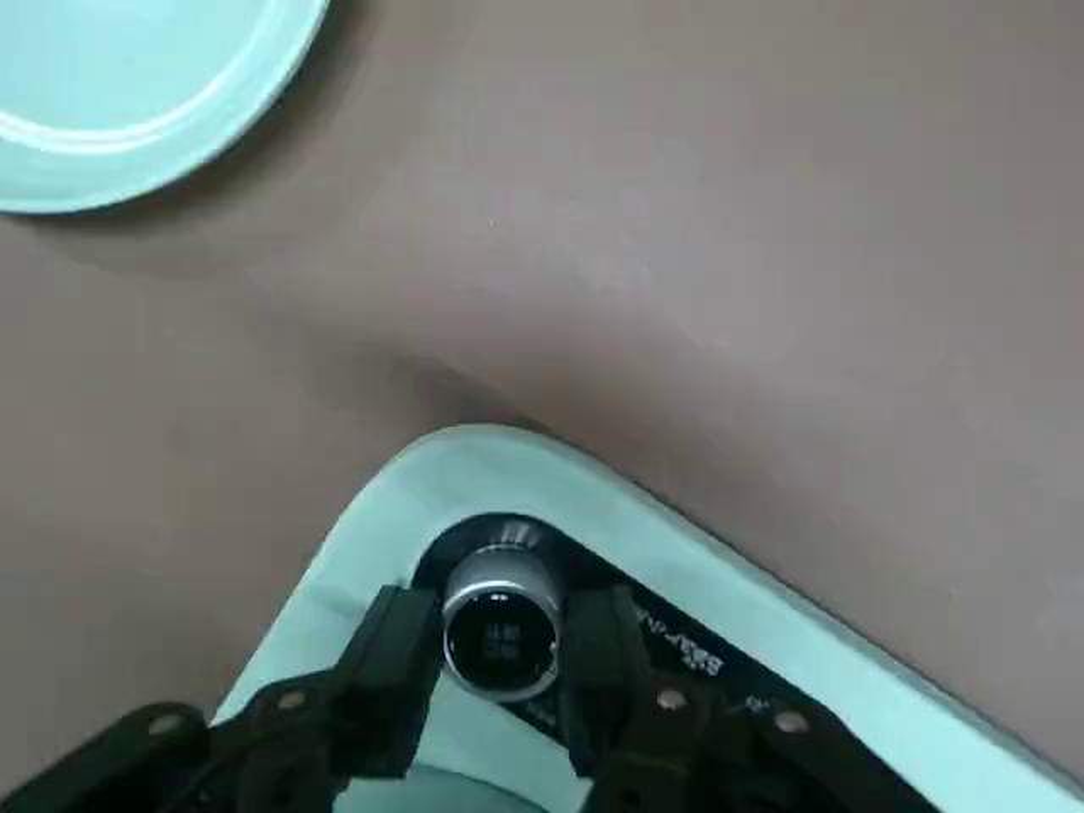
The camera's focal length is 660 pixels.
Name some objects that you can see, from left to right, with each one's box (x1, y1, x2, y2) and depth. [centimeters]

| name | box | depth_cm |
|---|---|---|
| light green plate | [0, 0, 329, 213] | 21.3 |
| light green plate | [218, 427, 1084, 813] | 17.4 |

